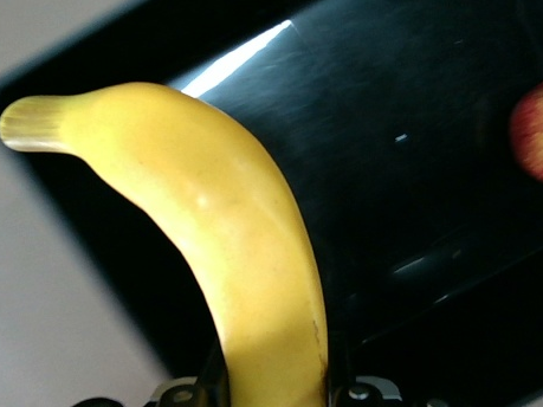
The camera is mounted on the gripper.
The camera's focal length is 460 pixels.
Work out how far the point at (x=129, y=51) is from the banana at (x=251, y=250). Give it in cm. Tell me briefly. About 13.3 cm.
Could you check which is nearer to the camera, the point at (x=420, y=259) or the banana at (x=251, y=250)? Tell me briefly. The banana at (x=251, y=250) is closest.
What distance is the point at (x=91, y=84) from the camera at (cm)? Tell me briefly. It's 23.3 cm away.
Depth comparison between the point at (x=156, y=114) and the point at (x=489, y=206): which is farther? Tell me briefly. The point at (x=489, y=206) sits farther back.
